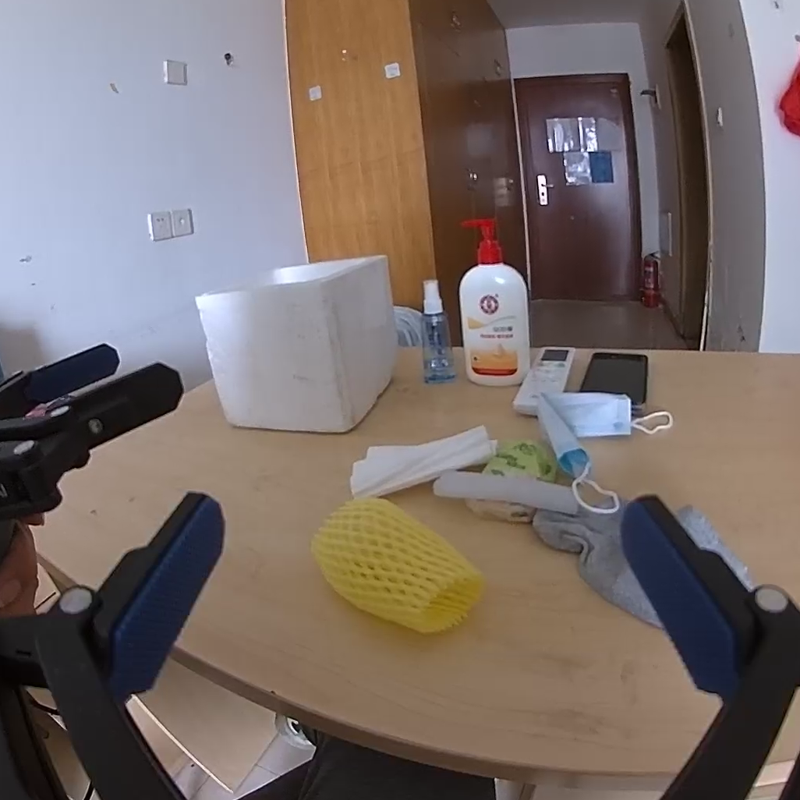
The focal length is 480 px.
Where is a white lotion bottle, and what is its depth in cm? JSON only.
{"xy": [496, 348], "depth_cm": 55.7}
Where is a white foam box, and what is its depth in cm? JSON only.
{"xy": [301, 341], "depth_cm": 46.7}
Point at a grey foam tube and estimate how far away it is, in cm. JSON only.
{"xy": [530, 492], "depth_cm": 32.4}
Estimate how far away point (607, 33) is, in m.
3.222
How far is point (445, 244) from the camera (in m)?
2.004
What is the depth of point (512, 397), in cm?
54.4
